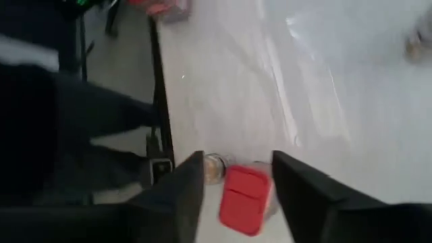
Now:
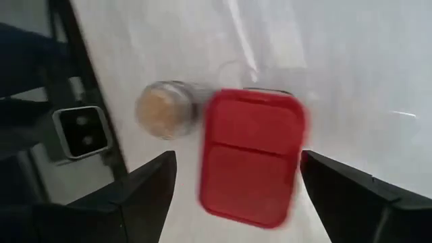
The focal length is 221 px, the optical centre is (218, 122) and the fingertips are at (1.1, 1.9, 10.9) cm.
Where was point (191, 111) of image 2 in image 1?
[222, 171]
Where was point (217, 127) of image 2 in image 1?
[232, 182]
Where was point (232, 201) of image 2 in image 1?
[235, 219]
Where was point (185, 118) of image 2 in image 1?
[219, 174]
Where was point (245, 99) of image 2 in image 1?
[243, 171]
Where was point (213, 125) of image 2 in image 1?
[231, 180]
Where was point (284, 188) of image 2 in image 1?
[258, 215]
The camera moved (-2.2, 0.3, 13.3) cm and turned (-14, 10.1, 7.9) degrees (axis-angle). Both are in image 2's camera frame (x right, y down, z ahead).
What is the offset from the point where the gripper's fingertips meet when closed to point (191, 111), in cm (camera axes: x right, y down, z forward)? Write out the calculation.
Same point in image 1: (222, 171)
Lens distortion: small
With the camera's turn undone = (222, 171) rotated by (14, -10.1, -7.9) degrees = (186, 118)
Shift in y = 118 - 111 = 7 px, too small to triangulate
Depth by eye ≈ 14.9 cm
Right of the camera = (x - centre x) * depth / focal length = (191 - 218) * 14.9 / 221 = -1.8 cm
Down from the camera = (y - centre y) * depth / focal length = (111 - 122) * 14.9 / 221 = -0.7 cm
From the fingertips = (right, down, depth) - fingertips = (-1.8, -0.7, 14.9) - (1.1, 1.9, 10.9) = (-2.9, -2.6, 4.0) cm
Is that point where the fingertips would close? no
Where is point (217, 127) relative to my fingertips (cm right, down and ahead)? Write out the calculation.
Same point in image 1: (232, 182)
Lens distortion: small
With the camera's turn undone = (232, 182) rotated by (14, -10.1, -7.9) degrees = (197, 127)
Shift in x = 197 - 217 = -20 px
Pixels from centre = 197 - 218 = -21 px
Depth = (focal length * move right - pixels from centre * move ahead) / shift = (221 * (-2.2) - (-21) * 13.3) / (-20) = (-486.2 - (-279.3)) / (-20) = -206.9 / (-20) = 10.3 cm
Right of the camera = (x - centre x) * depth / focal length = (217 - 218) * 10.3 / 221 = 0.0 cm
Down from the camera = (y - centre y) * depth / focal length = (127 - 122) * 10.3 / 221 = 0.2 cm
From the fingertips = (right, down, depth) - fingertips = (0.0, 0.2, 10.3) - (1.1, 1.9, 10.9) = (-1.1, -1.7, -0.6) cm
Is that point where the fingertips would close? maybe
